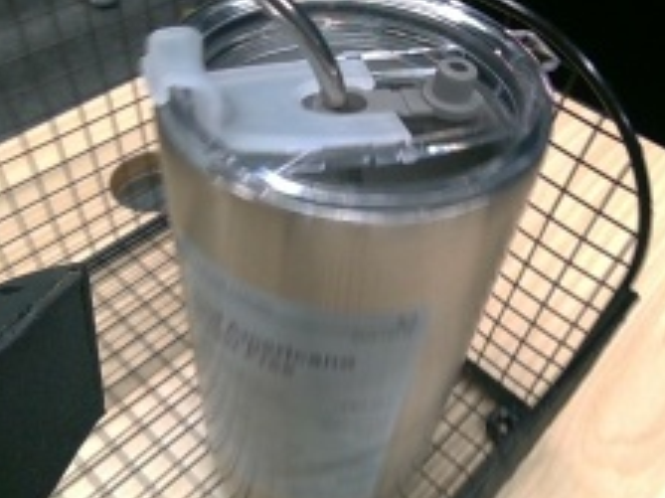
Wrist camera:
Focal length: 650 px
<question>Need the closer of the spot at (x=231, y=132) and the spot at (x=105, y=439) to the camera.</question>
<answer>The spot at (x=231, y=132).</answer>
<question>Need the closer of the tumbler at (x=350, y=284) and the spot at (x=413, y=424) to the camera.</question>
<answer>The tumbler at (x=350, y=284).</answer>
<question>How far from the camera would you say the spot at (x=73, y=478) is?</question>
<answer>Around 0.250 m.</answer>
